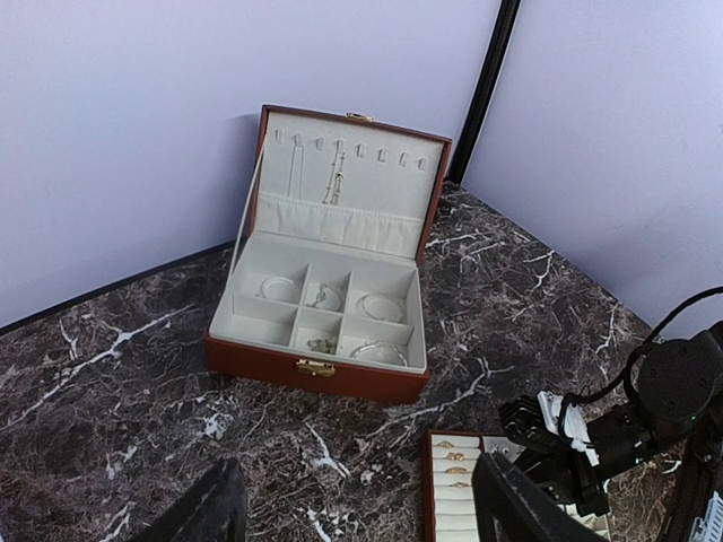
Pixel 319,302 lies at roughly 50 cm from the camera.
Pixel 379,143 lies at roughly 45 cm from the camera.
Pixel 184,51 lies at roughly 37 cm from the camera.
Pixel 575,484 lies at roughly 25 cm from the camera.
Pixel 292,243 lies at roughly 50 cm from the camera.
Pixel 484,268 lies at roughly 63 cm from the camera.
